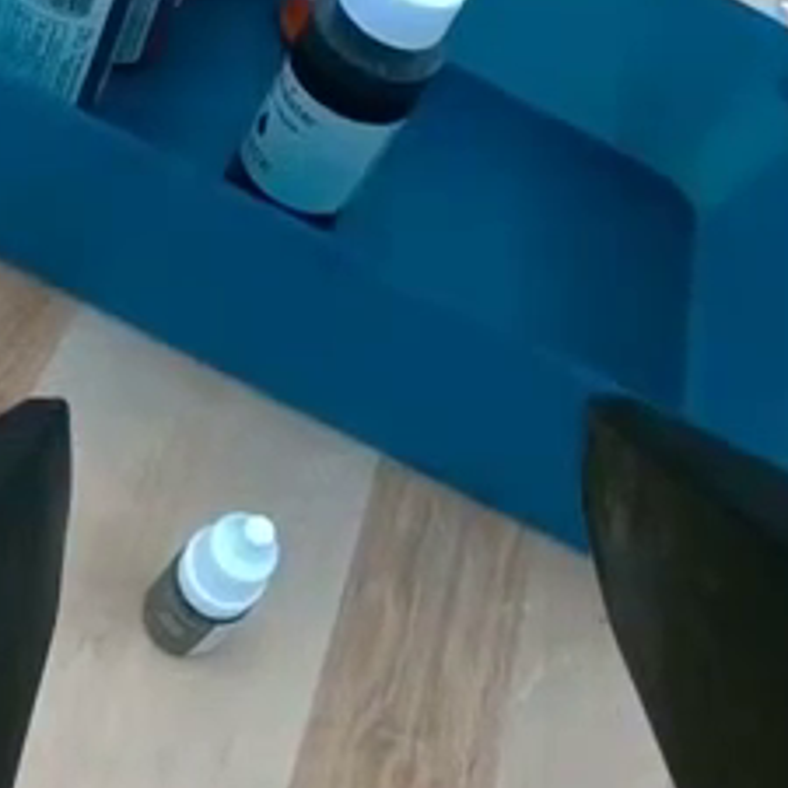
The width of the white-topped bottle seen at (204, 593) is 0.7 inches.
Measured from the camera, the teal rectangular plastic bin is 15.2 inches away.
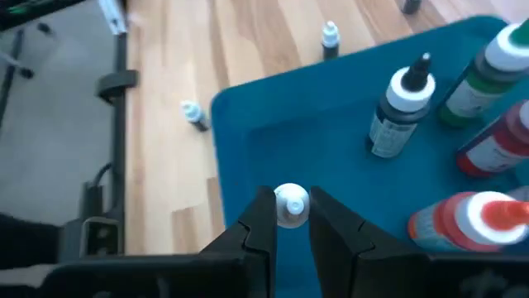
The width of the small bottle seen at (402, 108) is 1.2 inches.
Measured from the camera, the small white cap seen at (331, 34) is 11.1 inches away.
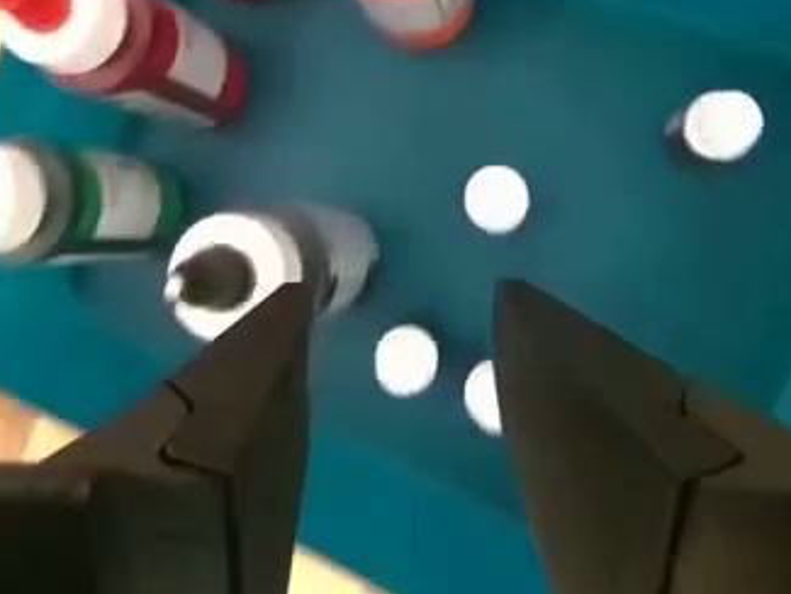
The width of the white cap seen at (410, 349) is 0.7 inches.
Measured from the camera, the white cap seen at (410, 349) is 8.7 inches away.
